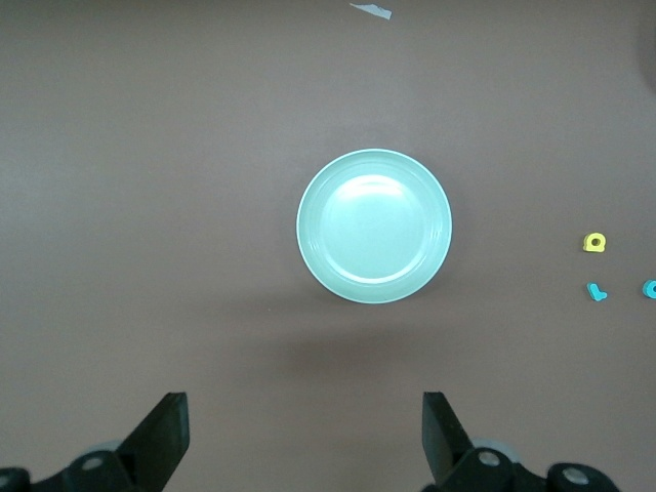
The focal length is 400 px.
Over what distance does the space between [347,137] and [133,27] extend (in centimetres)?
31.6

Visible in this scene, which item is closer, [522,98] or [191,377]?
[522,98]

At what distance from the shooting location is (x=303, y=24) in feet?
1.667

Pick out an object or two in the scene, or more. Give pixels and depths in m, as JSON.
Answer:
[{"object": "round pale-green plate", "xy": [373, 227], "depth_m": 0.526}]

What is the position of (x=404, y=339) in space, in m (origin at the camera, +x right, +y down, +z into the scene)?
(0.101, 0.123, 0.547)

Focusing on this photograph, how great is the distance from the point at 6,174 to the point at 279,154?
380 millimetres

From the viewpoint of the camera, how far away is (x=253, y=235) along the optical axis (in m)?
0.540

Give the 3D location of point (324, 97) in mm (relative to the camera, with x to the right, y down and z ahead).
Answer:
(-9, -199, 517)

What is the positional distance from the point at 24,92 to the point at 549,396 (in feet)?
2.721

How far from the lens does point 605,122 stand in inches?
19.96

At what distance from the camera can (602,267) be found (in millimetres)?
527

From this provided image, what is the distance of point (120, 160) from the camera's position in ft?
1.758

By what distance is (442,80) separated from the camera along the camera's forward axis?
0.509 meters

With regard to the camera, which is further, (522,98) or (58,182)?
(58,182)

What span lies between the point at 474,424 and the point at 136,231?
21.37 inches

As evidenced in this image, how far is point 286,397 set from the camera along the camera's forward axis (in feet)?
1.847

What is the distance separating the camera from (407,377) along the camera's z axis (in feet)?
1.814
